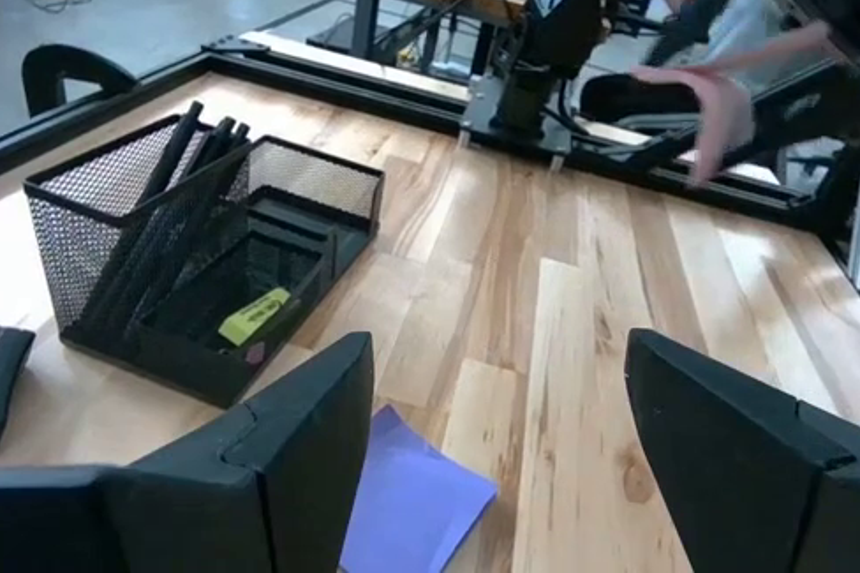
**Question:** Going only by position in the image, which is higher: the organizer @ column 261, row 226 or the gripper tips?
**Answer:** In the image, the organizer @ column 261, row 226 appears higher than the gripper tips.

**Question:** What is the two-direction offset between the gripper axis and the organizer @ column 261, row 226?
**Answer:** The in-plane displacement from the gripper axis to the organizer @ column 261, row 226 amounts to 5 inches left and 2 inches down.

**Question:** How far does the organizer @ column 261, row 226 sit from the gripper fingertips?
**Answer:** Approximately 11 inches.

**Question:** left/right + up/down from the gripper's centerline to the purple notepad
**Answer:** Move the gripper 1 inch left and 6 inches down.

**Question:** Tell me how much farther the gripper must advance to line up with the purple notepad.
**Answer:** Still 5 inches.

